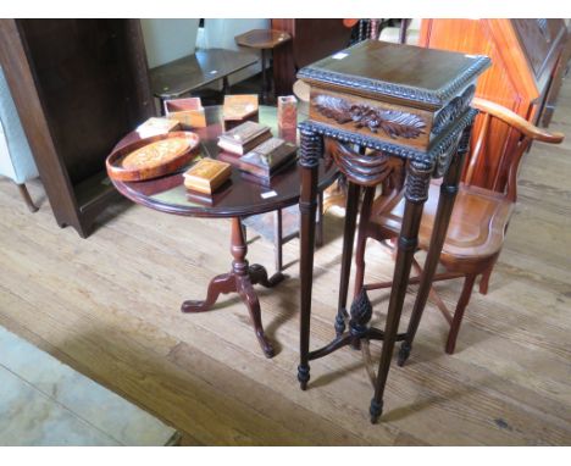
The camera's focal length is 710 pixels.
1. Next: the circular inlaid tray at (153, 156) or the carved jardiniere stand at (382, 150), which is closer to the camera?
the carved jardiniere stand
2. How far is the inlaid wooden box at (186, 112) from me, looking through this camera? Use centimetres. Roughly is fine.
approximately 238cm
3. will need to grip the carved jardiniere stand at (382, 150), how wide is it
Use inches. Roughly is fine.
approximately 14in
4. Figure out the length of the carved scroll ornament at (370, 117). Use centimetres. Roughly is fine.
approximately 26cm
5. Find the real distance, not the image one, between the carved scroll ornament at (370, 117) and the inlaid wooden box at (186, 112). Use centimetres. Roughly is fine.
approximately 95cm
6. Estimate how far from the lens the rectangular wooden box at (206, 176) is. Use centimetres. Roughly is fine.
approximately 200cm
